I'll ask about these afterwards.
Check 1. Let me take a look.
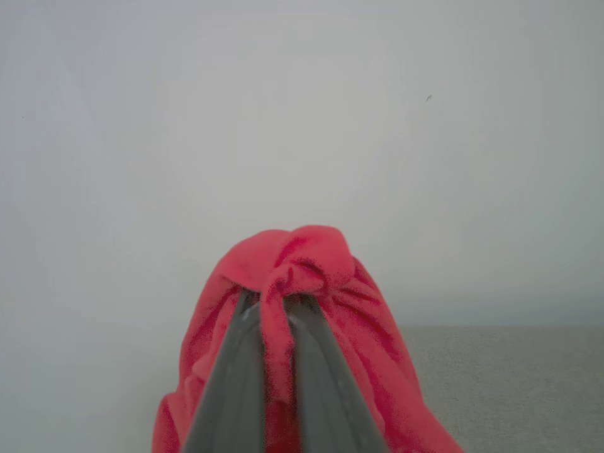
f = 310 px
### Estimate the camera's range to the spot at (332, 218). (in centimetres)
59.4 centimetres

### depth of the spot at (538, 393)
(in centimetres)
42.8 centimetres

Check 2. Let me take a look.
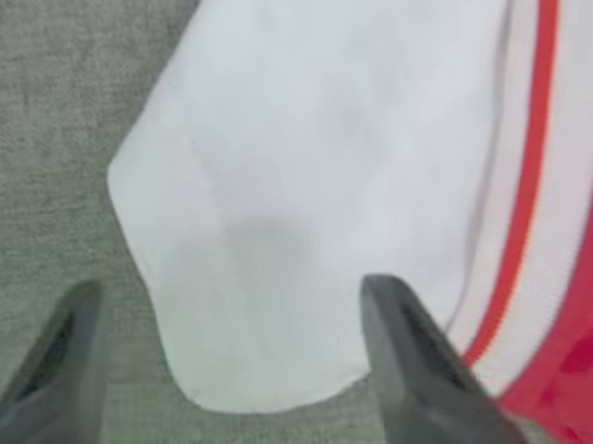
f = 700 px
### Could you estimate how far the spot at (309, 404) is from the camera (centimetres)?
16.2 centimetres

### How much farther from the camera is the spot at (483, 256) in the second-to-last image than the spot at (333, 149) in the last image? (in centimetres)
42.5 centimetres

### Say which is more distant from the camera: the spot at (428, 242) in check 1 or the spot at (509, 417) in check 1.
The spot at (428, 242) in check 1

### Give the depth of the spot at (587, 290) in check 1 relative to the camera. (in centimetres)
56.4 centimetres

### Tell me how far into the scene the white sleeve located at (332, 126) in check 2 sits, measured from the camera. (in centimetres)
14.8 centimetres

